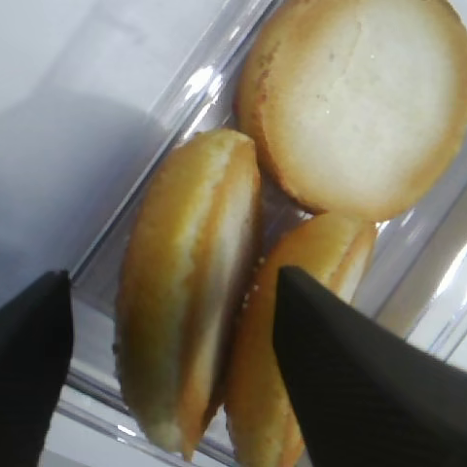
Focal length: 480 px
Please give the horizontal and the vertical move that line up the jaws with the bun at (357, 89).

right by 3 in, then up by 2 in

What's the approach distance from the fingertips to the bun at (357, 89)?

approx. 3 in

